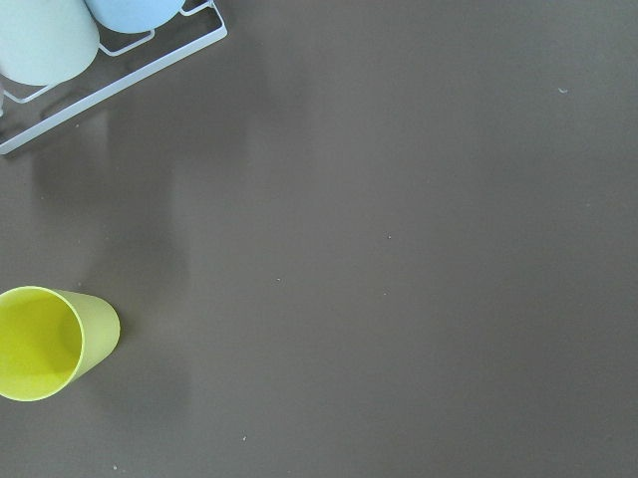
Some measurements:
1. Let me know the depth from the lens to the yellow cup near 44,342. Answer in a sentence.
The z-distance from the camera to the yellow cup near 44,342 is 35.4 cm.
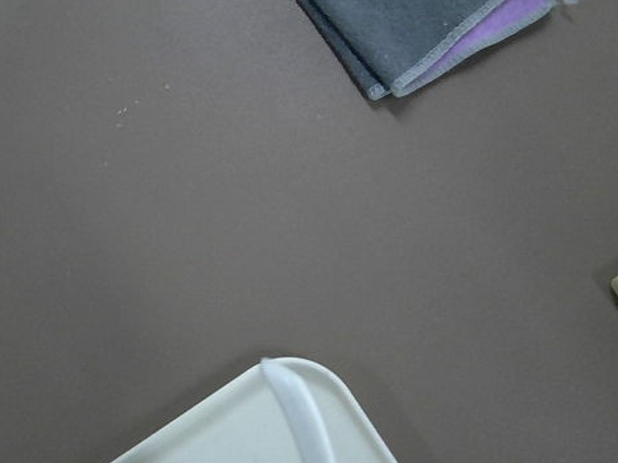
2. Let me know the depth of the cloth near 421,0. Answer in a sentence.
The z-distance from the camera to the cloth near 421,0 is 33.5 cm.
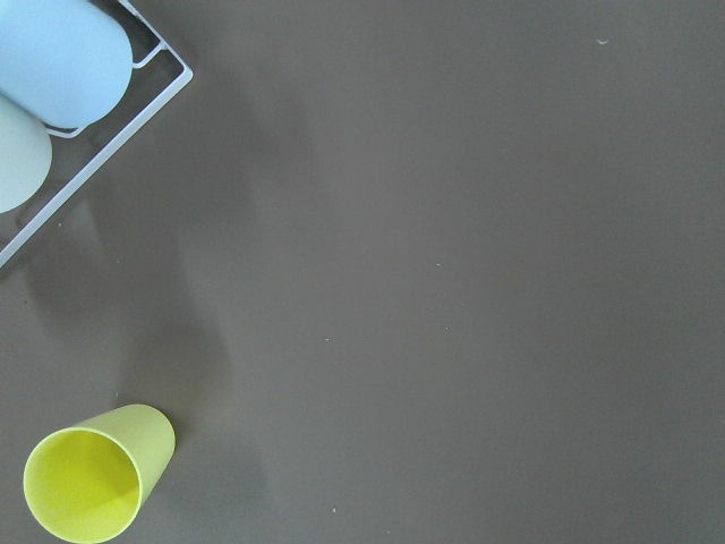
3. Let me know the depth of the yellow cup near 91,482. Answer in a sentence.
The z-distance from the camera to the yellow cup near 91,482 is 36.4 cm.
